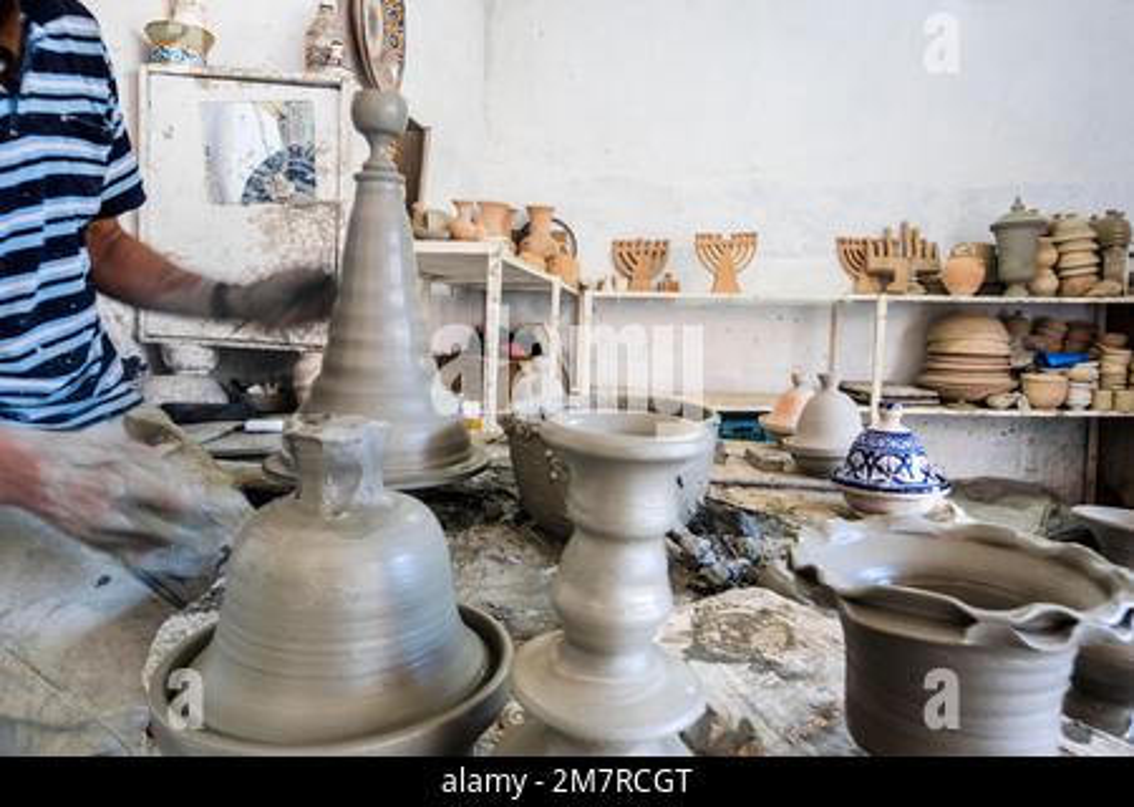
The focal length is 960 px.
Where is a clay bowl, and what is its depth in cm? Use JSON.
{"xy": [384, 745], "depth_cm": 68.9}
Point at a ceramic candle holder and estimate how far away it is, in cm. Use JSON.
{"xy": [611, 596], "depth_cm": 71.9}
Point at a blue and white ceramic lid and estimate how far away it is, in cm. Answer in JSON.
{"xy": [890, 460], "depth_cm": 140.3}
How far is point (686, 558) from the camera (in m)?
1.231
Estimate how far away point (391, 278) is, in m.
1.226
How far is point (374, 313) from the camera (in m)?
1.215
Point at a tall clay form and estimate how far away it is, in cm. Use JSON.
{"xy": [391, 324], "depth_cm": 122.4}
